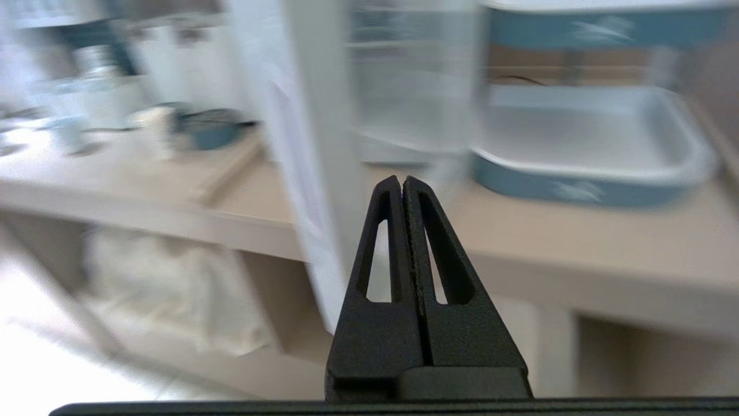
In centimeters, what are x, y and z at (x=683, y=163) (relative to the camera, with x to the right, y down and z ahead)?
(47.5, -6.6, 56.6)

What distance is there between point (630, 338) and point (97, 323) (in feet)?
5.299

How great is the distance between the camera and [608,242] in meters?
0.500

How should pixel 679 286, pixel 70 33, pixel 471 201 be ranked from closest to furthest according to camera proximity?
1. pixel 679 286
2. pixel 471 201
3. pixel 70 33

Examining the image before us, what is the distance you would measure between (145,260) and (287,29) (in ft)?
3.655

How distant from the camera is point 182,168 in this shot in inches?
31.41

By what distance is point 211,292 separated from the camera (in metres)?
1.019

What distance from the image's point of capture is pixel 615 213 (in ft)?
1.782

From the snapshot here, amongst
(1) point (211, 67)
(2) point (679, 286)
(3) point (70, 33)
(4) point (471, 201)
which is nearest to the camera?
(2) point (679, 286)

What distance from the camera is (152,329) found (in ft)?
3.625

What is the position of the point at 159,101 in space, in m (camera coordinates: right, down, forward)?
(-0.572, -0.283, 1.007)

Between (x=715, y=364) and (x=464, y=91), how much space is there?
1.756 ft

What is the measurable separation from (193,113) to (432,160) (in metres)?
0.703

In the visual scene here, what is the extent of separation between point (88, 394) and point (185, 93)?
1.200 m

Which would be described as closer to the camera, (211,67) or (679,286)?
(679,286)

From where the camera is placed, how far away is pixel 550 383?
31.46 inches

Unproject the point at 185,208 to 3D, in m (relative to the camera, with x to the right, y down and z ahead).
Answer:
(-0.346, 0.003, 0.695)

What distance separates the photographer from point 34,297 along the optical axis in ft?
4.231

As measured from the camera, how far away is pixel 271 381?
1116mm

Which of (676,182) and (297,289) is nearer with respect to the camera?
(676,182)

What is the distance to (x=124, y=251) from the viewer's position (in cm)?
114.2

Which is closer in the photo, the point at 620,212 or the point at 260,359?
the point at 620,212

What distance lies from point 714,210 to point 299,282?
86.2cm
